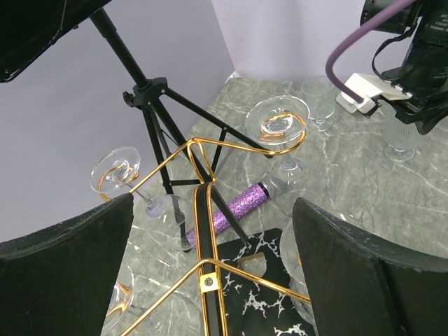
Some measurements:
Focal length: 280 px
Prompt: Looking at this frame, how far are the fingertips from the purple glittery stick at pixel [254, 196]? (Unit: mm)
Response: The gap is 416mm.

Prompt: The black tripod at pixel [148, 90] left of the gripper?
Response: yes

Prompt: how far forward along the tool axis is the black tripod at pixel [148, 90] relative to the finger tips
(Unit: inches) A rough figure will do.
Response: Roughly 11in.

